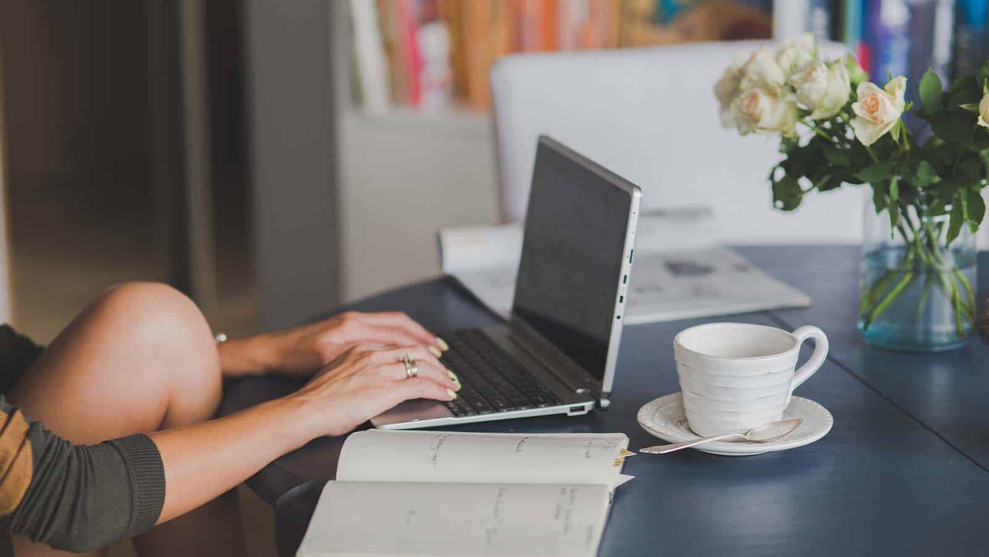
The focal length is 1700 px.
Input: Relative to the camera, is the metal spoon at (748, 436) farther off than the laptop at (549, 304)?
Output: No
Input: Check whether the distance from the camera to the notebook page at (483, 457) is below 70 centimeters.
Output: No
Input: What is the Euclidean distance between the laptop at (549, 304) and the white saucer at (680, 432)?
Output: 250 millimeters
